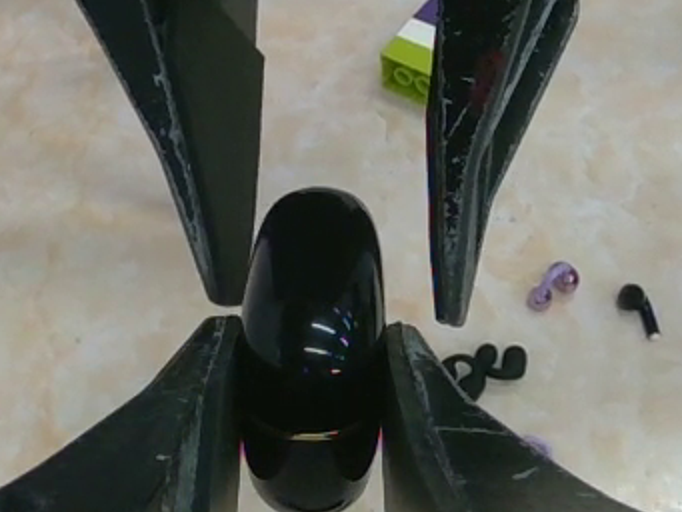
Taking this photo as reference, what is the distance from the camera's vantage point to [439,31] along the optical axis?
14.6 centimetres

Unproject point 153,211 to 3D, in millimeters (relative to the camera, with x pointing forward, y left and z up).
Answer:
(539, 118, 28)

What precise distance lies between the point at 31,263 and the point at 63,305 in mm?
42

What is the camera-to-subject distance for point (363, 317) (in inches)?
5.11

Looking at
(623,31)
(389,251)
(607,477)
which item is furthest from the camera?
(623,31)

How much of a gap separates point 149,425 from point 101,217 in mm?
466

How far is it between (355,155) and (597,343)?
0.188 metres

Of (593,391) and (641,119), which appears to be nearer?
(593,391)

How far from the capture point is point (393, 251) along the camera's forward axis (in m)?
0.507

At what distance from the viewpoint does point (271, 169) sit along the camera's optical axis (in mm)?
549

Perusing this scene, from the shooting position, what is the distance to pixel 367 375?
126mm

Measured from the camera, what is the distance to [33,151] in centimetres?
57.8

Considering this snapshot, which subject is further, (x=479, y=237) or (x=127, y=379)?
(x=127, y=379)

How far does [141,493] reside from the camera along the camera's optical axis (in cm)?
7.8

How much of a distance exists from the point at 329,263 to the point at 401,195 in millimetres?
398

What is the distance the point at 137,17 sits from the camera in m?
0.155

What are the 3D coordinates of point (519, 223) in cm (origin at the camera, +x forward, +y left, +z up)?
(50.9, -10.3, 2.0)

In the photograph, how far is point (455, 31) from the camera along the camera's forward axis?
0.144 meters

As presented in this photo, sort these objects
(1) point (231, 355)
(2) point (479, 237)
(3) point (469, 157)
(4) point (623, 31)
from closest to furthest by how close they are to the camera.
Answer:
1. (1) point (231, 355)
2. (3) point (469, 157)
3. (2) point (479, 237)
4. (4) point (623, 31)

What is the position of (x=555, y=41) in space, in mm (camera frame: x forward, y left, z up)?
(192, -47, 48)

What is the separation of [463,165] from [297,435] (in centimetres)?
6.2

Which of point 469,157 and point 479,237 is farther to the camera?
point 479,237

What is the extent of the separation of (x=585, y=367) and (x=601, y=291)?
0.048 meters
